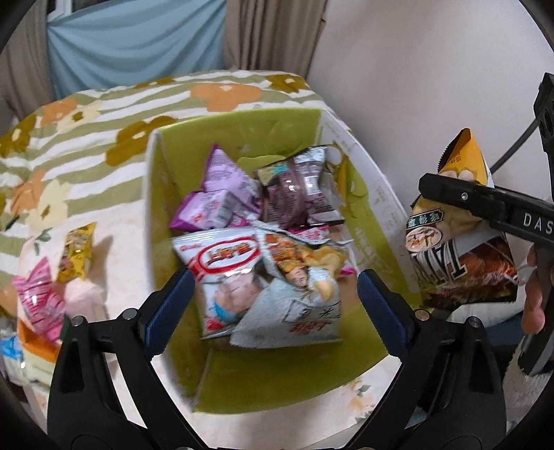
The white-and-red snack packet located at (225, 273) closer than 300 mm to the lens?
yep

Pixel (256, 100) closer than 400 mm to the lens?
nope

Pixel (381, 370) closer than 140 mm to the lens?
nope

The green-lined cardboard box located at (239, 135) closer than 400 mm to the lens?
yep

